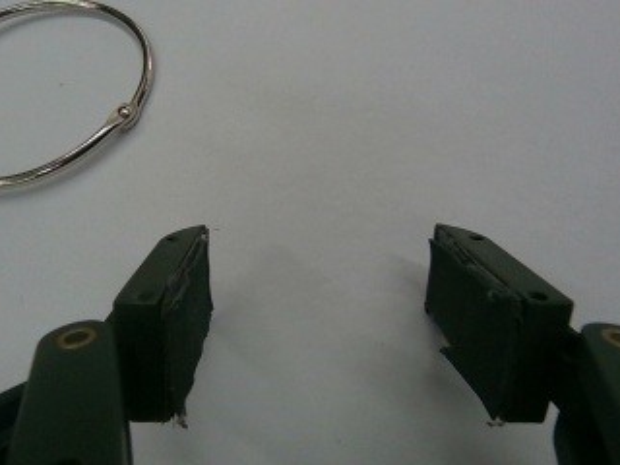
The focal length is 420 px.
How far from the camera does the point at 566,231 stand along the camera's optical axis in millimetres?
121

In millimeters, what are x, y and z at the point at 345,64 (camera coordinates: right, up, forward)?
(12, 59, 148)

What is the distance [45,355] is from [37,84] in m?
0.129

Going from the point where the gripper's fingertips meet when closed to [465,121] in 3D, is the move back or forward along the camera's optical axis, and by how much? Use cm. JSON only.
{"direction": "forward", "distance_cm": 2.5}

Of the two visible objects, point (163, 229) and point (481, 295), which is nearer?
point (481, 295)

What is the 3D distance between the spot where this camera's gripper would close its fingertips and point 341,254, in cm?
0.9

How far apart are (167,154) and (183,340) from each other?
0.255 feet

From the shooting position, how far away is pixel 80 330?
0.064 m

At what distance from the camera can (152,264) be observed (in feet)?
0.248

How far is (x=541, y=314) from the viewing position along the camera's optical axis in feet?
0.212

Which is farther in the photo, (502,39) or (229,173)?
(502,39)

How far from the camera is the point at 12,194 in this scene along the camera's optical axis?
0.127 metres

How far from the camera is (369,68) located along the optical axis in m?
0.148

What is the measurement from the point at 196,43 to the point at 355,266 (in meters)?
0.104

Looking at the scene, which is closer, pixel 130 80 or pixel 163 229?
pixel 163 229

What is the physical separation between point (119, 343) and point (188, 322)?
0.014 m

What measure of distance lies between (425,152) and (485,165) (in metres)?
0.018

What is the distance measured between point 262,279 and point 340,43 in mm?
93

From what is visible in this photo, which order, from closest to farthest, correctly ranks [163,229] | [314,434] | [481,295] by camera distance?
[481,295]
[314,434]
[163,229]

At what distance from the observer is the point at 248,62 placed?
0.149 m

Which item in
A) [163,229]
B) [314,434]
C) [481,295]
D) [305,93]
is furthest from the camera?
[305,93]

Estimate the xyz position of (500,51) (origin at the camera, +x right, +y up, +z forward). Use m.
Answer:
(0.066, 0.063, 0.150)

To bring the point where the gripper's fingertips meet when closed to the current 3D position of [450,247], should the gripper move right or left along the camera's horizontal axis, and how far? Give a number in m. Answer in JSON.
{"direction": "right", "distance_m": 0.026}

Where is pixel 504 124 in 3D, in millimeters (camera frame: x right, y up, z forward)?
(61, 34, 137)

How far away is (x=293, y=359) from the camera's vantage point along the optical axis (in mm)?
106

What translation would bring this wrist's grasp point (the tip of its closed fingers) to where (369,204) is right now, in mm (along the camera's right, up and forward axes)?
(15, 15, 12)

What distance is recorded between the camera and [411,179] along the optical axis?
128 mm
